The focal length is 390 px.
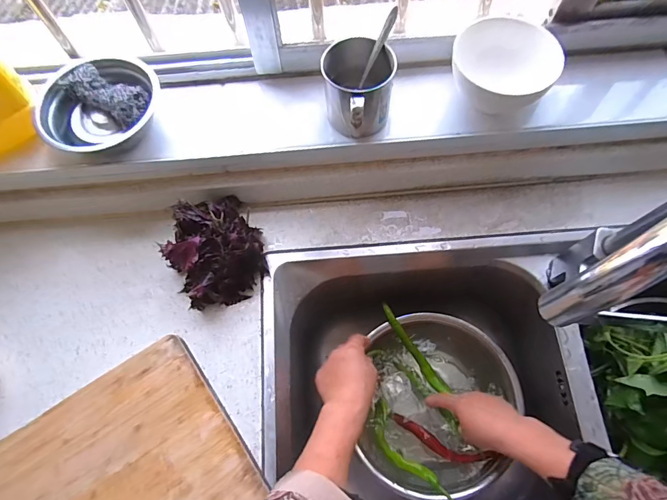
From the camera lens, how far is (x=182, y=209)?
0.49m

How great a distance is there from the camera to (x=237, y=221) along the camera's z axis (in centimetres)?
50.7

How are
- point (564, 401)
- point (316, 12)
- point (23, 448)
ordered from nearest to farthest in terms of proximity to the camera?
point (23, 448) < point (564, 401) < point (316, 12)

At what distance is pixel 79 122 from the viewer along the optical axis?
1.714 feet

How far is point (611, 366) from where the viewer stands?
55.6 centimetres

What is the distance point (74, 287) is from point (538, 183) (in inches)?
25.88

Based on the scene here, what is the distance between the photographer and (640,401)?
19.46 inches

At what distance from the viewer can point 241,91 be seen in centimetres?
55.0

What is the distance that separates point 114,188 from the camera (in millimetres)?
543

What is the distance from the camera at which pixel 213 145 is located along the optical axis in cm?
52.1

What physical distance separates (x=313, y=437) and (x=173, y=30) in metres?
0.56

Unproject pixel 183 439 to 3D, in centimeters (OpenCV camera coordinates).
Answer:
(-16.7, 21.2, 42.3)

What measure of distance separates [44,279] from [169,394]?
0.26 meters

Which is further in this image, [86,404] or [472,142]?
[472,142]

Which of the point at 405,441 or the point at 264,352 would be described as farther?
the point at 405,441

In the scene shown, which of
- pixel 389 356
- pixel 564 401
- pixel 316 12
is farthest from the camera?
pixel 389 356

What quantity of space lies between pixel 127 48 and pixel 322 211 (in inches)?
15.20

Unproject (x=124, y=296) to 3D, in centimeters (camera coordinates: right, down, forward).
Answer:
(-27.5, 6.4, 51.9)

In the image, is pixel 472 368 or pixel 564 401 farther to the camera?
pixel 472 368

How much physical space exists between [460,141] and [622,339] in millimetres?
384

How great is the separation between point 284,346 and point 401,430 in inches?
8.82

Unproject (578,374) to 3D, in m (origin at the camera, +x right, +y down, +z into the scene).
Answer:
(0.312, 0.160, 0.484)

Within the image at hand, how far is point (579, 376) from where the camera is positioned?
483 mm
